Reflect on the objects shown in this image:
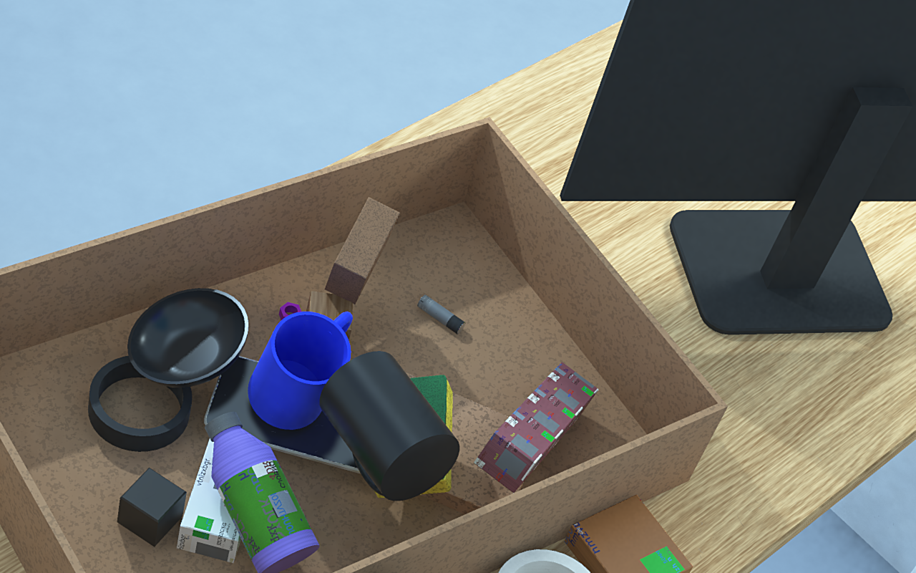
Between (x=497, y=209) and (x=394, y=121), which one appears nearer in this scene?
(x=497, y=209)

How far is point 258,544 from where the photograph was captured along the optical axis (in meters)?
1.514

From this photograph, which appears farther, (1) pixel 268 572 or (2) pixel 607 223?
(2) pixel 607 223

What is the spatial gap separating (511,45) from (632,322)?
1.497 m

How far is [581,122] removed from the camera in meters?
2.040

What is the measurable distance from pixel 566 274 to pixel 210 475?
1.399 feet

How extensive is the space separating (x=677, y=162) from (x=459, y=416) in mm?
331

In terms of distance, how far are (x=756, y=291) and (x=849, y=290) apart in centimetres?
10.8

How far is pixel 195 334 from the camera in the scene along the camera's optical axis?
1.679 metres

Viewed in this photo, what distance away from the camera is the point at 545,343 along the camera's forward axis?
181.0 cm

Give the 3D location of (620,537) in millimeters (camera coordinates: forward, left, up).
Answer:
(1641, -147, -228)

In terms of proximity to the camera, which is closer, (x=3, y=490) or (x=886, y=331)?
(x=3, y=490)

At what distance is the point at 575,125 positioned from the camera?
6.676 feet

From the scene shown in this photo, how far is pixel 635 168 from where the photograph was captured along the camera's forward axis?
5.792 feet

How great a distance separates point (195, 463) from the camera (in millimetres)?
1629

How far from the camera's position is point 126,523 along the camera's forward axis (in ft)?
5.128

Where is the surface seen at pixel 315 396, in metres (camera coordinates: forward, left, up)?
(1.579, 0.124, -0.096)

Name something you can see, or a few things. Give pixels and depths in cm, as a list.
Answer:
- mug (305, 358): 165.3 cm
